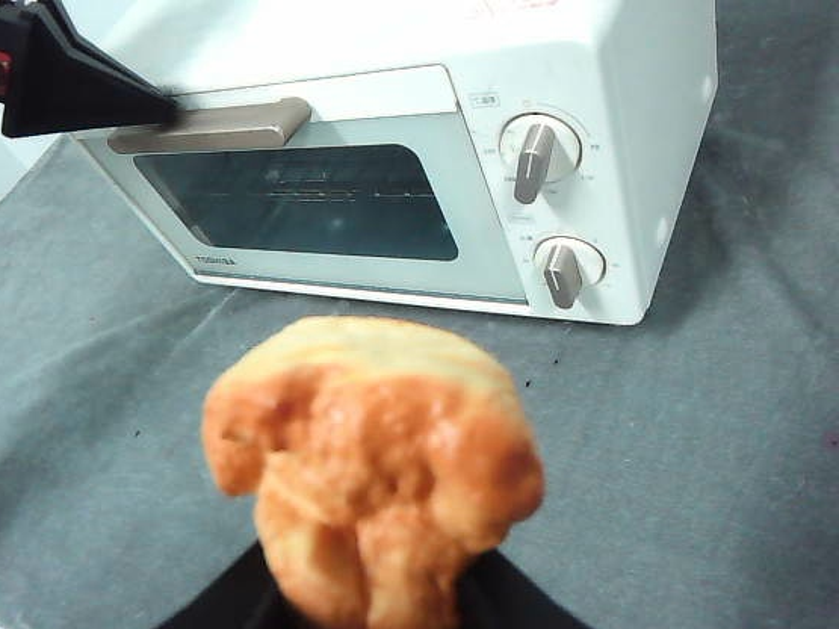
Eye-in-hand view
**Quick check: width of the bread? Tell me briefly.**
Approximately 3.9cm.

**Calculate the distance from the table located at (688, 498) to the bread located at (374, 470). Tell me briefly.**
About 30.7cm apart.

